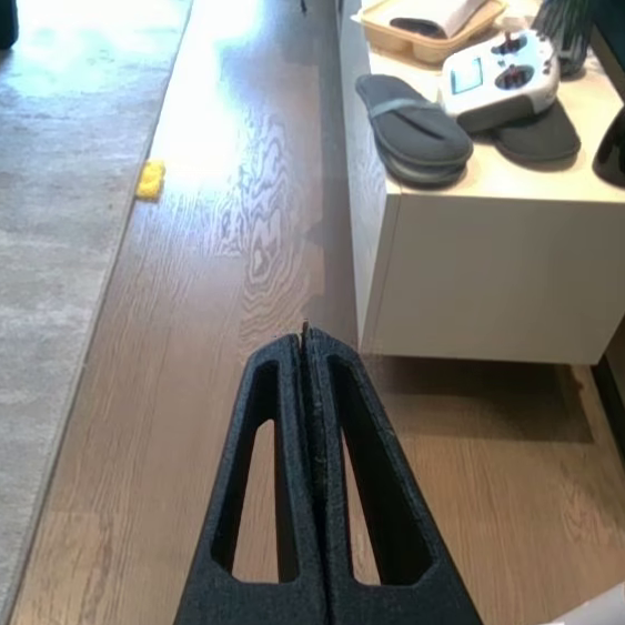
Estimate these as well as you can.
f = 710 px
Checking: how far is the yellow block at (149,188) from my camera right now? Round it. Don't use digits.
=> One hundred sixty-three centimetres
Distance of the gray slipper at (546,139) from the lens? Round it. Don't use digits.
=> Ninety-seven centimetres
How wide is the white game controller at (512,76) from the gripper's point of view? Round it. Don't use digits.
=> Sixteen centimetres
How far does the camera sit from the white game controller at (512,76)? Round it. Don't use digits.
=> Ninety-nine centimetres
